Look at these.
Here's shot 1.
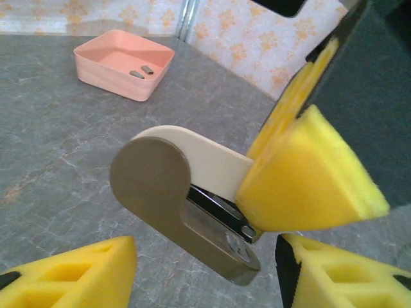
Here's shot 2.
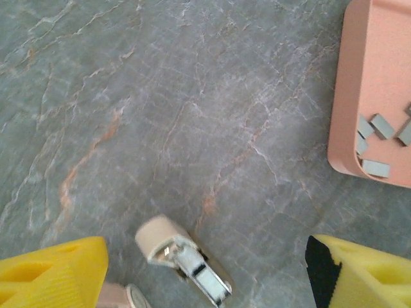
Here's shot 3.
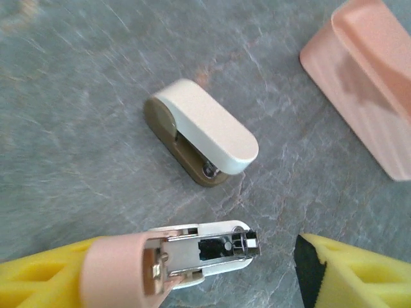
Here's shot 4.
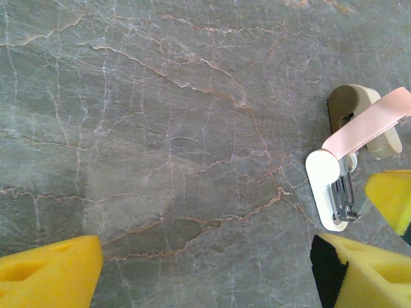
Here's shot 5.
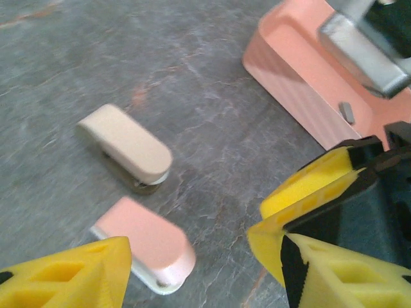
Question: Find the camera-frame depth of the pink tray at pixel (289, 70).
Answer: Roughly 224 millimetres

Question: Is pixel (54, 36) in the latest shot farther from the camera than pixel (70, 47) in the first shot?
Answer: No

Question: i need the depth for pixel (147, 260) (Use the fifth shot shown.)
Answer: Roughly 109 millimetres

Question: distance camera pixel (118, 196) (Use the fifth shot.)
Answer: Roughly 172 millimetres

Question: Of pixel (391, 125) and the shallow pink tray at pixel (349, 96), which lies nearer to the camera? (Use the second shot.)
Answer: The shallow pink tray at pixel (349, 96)

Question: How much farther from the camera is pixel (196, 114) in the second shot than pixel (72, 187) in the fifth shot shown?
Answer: 52 millimetres

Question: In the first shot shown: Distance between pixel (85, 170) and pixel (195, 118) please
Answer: Roughly 213 millimetres

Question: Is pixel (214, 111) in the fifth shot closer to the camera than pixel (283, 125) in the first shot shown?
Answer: No

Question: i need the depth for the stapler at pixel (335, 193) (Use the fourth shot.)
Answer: Roughly 188 millimetres

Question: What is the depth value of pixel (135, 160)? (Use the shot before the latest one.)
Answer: Roughly 129 millimetres

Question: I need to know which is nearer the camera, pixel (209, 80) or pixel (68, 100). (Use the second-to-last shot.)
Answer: Pixel (68, 100)

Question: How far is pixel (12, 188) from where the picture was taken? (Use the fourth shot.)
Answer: Roughly 101 millimetres

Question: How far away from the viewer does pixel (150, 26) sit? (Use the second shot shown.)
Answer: Roughly 216 millimetres

